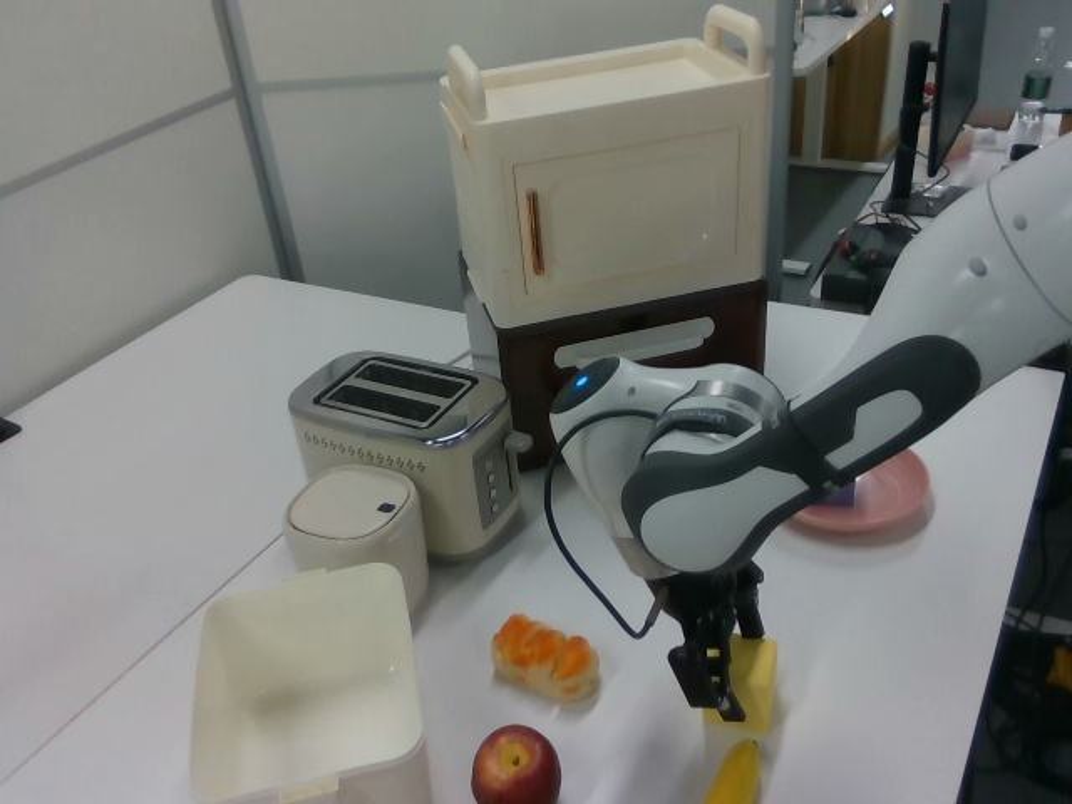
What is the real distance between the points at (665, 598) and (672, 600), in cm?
0.7
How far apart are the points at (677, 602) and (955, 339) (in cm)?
35.4
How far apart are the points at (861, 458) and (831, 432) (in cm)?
2.6
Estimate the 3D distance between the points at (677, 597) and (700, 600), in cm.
2.0
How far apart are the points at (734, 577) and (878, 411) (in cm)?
29.7
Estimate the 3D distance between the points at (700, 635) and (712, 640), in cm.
1.6
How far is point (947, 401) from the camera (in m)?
0.608
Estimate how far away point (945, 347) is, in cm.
59.8
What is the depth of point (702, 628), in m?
0.870
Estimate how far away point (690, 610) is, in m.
0.860
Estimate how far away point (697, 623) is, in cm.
86.6
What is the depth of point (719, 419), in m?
0.725
